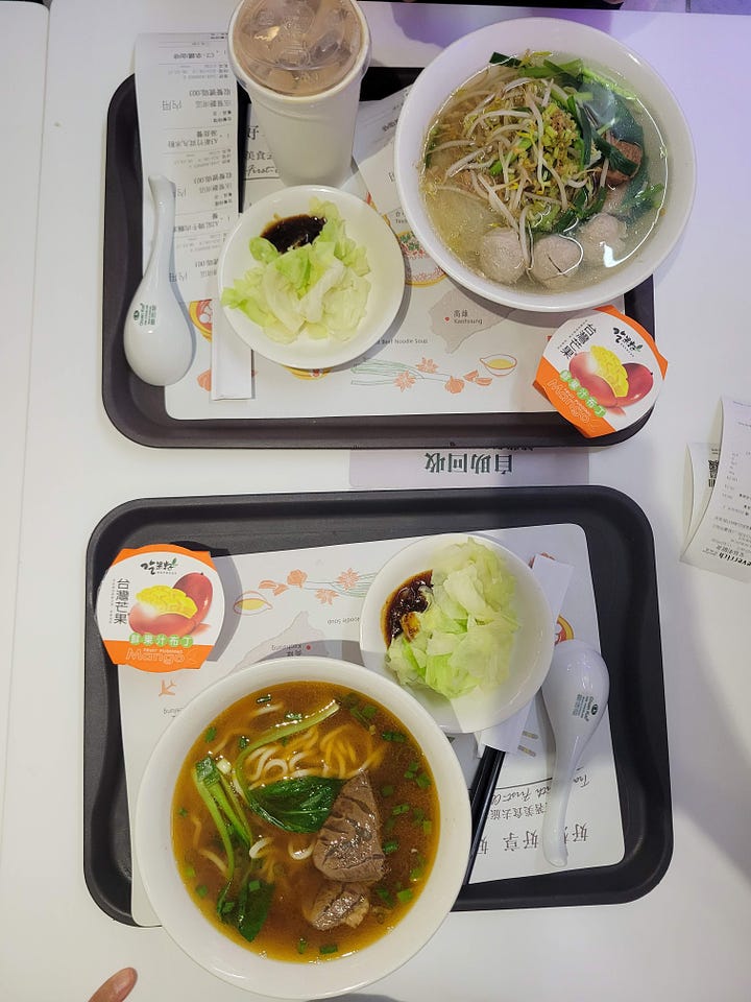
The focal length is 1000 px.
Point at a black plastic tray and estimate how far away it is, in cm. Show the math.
Position in the image: (396, 521)
Edge pixels: (88, 629), (659, 675)
Apparent size = √((659 − 88)² + (675 − 629)²) = 573 px
Actual size ≈ 42.7 cm
Distance = focal length × actual size / apparent size = 1000 × 42.7 / 573 = 74.5 cm
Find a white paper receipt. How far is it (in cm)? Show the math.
Position in the image: (190, 146)
Edge pixels: (179, 36), (194, 321)
Apparent size = √((194 − 179)² + (321 − 36)²) = 285 px
Actual size ≈ 22.1 cm
Distance = focal length × actual size / apparent size = 1000 × 22.1 / 285 = 77.5 cm
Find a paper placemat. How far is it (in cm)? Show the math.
Position in the image: (331, 628)
Edge pixels: (118, 670), (610, 758)
Apparent size = √((610 − 118)² + (758 − 670)²) = 500 px
Actual size ≈ 36.8 cm
Distance = focal length × actual size / apparent size = 1000 × 36.8 / 500 = 73.6 cm
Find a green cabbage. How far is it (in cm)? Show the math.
Position in the image: (461, 625)
Edge pixels: (436, 690), (492, 550)
Apparent size = √((492 − 436)² + (690 − 550)²) = 151 px
Actual size ≈ 10.5 cm
Distance = focal length × actual size / apparent size = 1000 × 10.5 / 151 = 69.5 cm
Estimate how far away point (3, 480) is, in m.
0.743
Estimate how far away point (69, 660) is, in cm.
73.1
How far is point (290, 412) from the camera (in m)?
0.750
